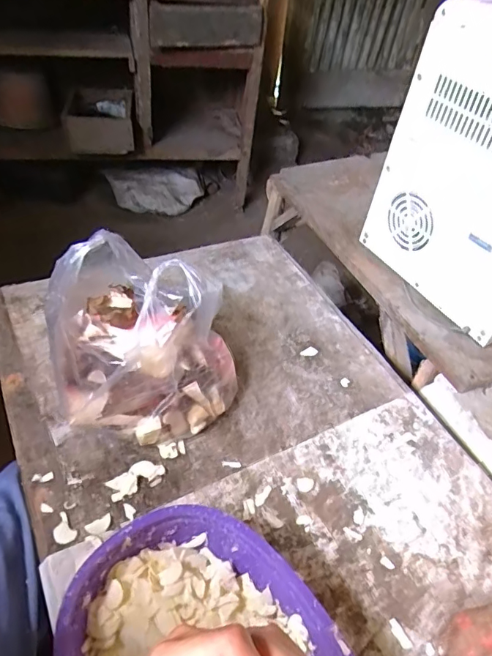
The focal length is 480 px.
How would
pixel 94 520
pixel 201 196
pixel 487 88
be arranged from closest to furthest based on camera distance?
pixel 94 520 < pixel 487 88 < pixel 201 196

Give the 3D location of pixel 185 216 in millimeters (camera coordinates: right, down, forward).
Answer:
(-270, -500, 2133)

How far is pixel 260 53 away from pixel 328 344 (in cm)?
133.0

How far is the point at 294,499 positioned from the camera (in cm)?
59.5

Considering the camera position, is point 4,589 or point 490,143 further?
point 490,143

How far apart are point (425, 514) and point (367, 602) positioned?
13.7 cm

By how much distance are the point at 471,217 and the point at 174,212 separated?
5.110 ft

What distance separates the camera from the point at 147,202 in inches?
80.77

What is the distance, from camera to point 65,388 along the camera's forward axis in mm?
589

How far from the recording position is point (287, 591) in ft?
1.524

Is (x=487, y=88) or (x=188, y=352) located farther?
(x=487, y=88)

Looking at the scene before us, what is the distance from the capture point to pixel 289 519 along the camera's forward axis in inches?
22.70

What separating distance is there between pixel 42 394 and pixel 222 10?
1506mm

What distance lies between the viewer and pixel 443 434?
689mm

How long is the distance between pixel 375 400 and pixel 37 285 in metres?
0.577

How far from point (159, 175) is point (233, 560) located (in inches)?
71.51

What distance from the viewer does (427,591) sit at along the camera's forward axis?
0.537 m

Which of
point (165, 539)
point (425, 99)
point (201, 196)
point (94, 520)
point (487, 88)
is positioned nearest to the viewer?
point (165, 539)

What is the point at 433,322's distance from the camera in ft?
2.628

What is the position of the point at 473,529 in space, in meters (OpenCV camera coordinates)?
(0.283, 0.251, 0.592)

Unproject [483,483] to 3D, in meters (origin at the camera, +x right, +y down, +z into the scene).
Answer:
(0.318, 0.208, 0.638)

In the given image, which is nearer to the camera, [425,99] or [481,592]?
[481,592]

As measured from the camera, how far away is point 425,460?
2.141 ft
